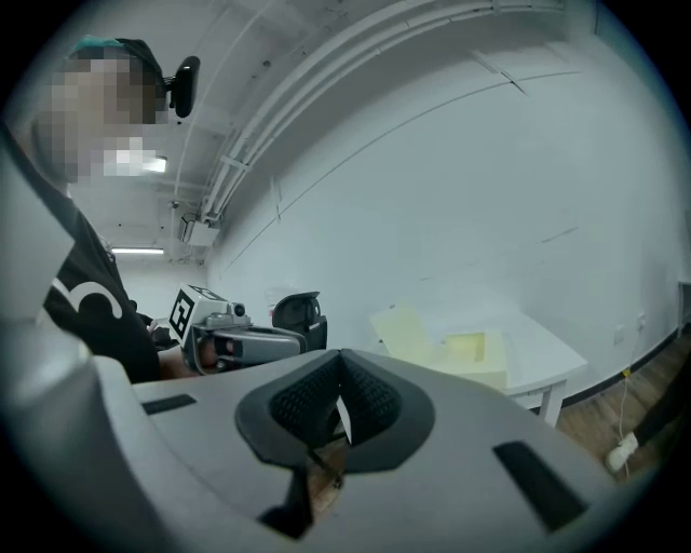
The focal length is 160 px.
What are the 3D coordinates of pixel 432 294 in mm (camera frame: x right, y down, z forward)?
(499, 121, 871)

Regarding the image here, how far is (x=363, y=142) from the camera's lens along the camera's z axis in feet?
3.515

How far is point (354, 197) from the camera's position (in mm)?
1141

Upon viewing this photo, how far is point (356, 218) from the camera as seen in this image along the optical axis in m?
1.139

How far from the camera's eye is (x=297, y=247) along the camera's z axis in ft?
4.949

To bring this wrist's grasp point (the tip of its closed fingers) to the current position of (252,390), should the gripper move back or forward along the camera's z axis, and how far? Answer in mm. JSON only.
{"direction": "back", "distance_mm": 54}

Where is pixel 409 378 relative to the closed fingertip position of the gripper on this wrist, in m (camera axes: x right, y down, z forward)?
(0.038, -0.002, -0.039)

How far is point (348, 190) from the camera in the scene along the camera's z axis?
3.841 ft

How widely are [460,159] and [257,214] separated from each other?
224.0cm

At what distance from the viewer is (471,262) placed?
29.32 inches

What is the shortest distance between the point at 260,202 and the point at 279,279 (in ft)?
3.612

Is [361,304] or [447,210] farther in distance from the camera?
[361,304]

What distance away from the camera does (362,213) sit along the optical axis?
1.114m

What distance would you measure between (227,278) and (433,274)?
334.2 cm

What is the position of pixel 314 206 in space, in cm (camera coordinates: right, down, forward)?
(-27.5, -59.0, 137.1)

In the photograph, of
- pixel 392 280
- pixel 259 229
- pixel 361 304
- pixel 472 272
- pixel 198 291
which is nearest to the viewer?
pixel 198 291

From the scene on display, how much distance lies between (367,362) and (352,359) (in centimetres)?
1.1

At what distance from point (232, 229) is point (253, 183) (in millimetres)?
960

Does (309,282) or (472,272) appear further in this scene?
(309,282)

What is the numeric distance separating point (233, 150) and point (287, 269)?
137.3 cm

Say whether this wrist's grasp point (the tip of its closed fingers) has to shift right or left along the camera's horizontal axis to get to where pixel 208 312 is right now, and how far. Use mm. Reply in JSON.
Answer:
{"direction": "left", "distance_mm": 170}

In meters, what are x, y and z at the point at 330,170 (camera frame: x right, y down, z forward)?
(-0.127, -0.884, 1.256)

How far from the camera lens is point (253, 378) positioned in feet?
0.201

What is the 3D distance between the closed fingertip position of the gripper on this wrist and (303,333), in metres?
0.670

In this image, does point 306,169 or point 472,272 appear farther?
point 306,169

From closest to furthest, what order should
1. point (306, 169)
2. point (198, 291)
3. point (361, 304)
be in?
1. point (198, 291)
2. point (361, 304)
3. point (306, 169)

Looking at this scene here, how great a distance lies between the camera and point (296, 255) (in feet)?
4.996
